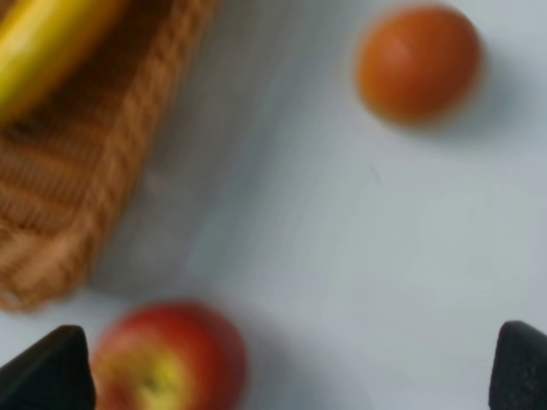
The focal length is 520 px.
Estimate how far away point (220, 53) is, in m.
0.324
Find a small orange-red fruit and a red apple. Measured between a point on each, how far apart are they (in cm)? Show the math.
Small orange-red fruit: at (418, 61), depth ≈ 26.6 cm
Red apple: at (166, 359), depth ≈ 24.9 cm
Difference across the image ≈ 19.2 cm
Depth difference = 26.6 - 24.9 = 1.7 cm
Distance = √(difference across the image² + depth difference²) = √(19.2² + 1.7²) = 19.3 cm
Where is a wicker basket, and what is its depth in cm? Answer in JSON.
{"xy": [85, 188], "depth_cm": 30.9}
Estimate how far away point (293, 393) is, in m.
0.309
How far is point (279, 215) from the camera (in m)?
0.316
